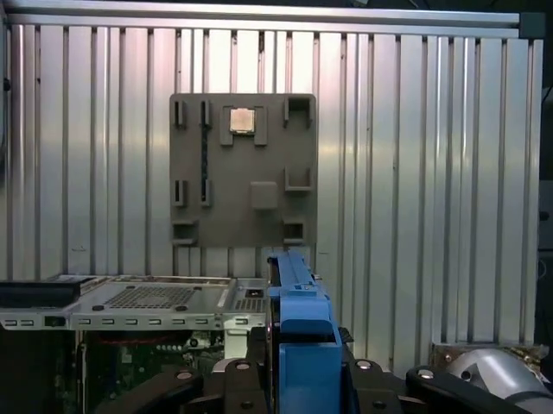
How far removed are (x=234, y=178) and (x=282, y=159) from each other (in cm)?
7.3

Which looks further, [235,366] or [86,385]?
[86,385]

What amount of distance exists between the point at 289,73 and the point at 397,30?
171mm

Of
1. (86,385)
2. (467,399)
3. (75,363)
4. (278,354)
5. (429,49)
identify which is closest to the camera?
(467,399)

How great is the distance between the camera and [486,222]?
50.2 centimetres

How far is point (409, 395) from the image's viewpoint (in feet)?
0.364

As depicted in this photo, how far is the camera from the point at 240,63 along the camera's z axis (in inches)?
19.29

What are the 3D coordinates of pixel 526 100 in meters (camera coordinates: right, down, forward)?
(0.373, -0.166, 0.502)

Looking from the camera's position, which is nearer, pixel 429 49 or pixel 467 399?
pixel 467 399

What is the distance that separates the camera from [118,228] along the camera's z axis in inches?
19.31

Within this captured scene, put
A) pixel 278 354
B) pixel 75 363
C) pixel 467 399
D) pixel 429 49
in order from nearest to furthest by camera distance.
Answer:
pixel 467 399 < pixel 278 354 < pixel 75 363 < pixel 429 49

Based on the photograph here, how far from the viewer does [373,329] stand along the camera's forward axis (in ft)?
1.645

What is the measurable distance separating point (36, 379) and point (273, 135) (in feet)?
1.469

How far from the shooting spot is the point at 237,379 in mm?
104

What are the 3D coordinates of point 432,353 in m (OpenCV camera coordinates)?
(0.233, 0.209, 0.502)

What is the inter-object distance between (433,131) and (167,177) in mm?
392

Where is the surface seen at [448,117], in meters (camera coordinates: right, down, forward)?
(0.257, -0.140, 0.503)

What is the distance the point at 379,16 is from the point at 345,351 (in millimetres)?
511

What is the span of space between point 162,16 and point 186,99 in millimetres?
132

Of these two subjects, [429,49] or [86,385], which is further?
[429,49]

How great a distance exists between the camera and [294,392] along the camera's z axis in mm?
118

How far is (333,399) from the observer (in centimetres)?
11.8

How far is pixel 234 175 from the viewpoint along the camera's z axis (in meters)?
0.485
